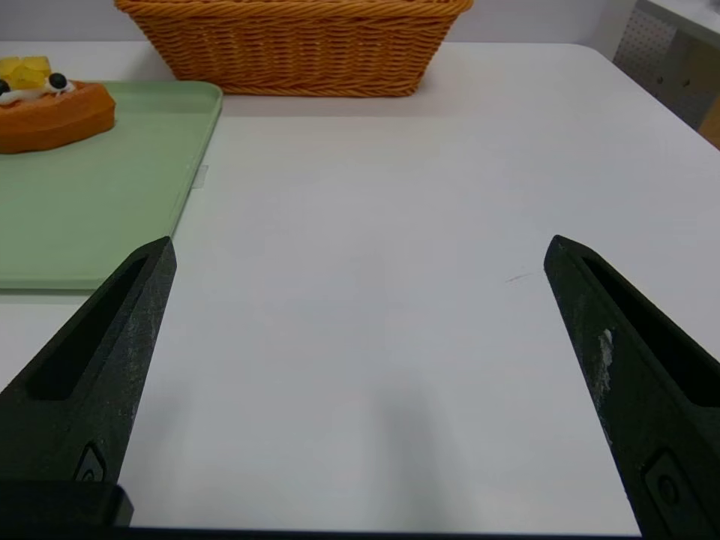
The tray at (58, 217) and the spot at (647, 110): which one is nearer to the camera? The tray at (58, 217).
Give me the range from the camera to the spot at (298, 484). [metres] About 0.181 m.
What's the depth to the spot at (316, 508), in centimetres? About 17.6 cm.
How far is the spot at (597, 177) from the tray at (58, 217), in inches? About 14.4 in.
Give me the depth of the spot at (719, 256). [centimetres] About 30.0 cm.
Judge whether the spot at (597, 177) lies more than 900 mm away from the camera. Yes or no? No.
